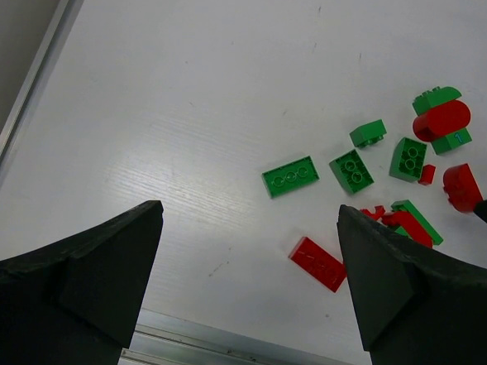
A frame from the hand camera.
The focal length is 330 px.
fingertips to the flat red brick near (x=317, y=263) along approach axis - 7 cm.
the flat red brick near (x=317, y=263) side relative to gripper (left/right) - Right.
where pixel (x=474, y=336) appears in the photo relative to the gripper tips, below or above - Below.
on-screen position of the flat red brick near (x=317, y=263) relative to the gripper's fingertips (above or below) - Below.
